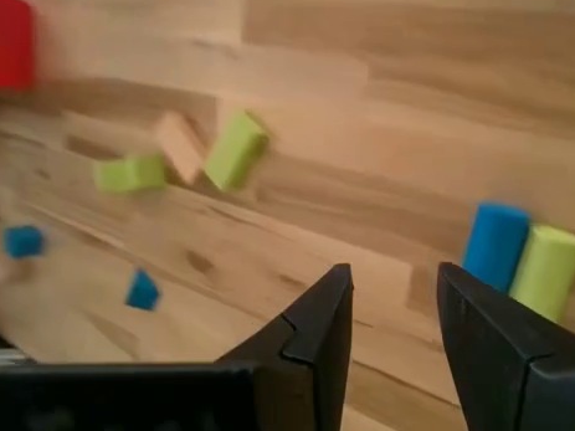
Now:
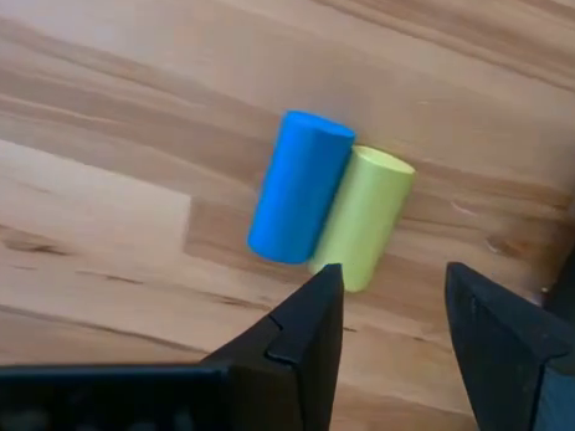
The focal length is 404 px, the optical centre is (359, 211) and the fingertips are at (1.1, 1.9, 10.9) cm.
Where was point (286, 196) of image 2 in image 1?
[479, 263]
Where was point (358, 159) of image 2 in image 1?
[533, 234]
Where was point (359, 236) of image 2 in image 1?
[536, 298]
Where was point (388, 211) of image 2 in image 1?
[563, 277]
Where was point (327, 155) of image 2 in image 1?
[508, 232]
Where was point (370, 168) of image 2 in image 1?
[542, 241]
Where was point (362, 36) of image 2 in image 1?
[536, 145]
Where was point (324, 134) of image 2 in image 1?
[504, 217]
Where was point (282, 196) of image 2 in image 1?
[477, 264]
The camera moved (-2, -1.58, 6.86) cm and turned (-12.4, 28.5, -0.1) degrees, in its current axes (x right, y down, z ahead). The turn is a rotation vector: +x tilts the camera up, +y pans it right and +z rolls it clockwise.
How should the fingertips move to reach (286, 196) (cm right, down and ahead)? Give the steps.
Match in image 1: (479, 263)
Lens distortion: small
Without the rotation = (479, 263) rotated by (12.4, -28.5, 0.1) degrees = (273, 173)
Disparity in y = 173 - 196 = -23 px
Pixels from centre = 173 - 211 = -38 px
Depth = (focal length * move down - pixels from centre * move ahead) / disparity = (404 * (-1.58) - (-38) * 6.86) / (-23) = (-638.32 - (-260.68)) / (-23) = -377.64 / (-23) = 16.4 cm
Right of the camera = (x - centre x) * depth / focal length = (286 - 359) * 16.4 / 404 = -3.0 cm
Down from the camera = (y - centre y) * depth / focal length = (196 - 211) * 16.4 / 404 = -0.6 cm
Offset = (right, down, depth) - fingertips = (-3.0, -0.6, 16.4) - (1.1, 1.9, 10.9) = (-4.1, -2.5, 5.5) cm
Would the fingertips close on that exact spot? no
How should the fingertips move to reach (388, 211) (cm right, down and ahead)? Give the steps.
Match in image 1: (563, 277)
Lens distortion: small
Without the rotation = (563, 277) rotated by (12.4, -28.5, 0.1) degrees = (345, 185)
Disparity in x = 345 - 388 = -43 px
Pixels from centre = 345 - 359 = -14 px
Depth = (focal length * move right - pixels from centre * move ahead) / disparity = (404 * (-2) - (-14) * 6.86) / (-43) = (-808 - (-96.04)) / (-43) = -711.96 / (-43) = 16.6 cm
Right of the camera = (x - centre x) * depth / focal length = (388 - 359) * 16.6 / 404 = 1.2 cm
Down from the camera = (y - centre y) * depth / focal length = (211 - 211) * 16.6 / 404 = 0.0 cm
Offset = (right, down, depth) - fingertips = (1.2, 0.0, 16.6) - (1.1, 1.9, 10.9) = (0.1, -1.9, 5.7) cm
Would the fingertips close on that exact spot? no
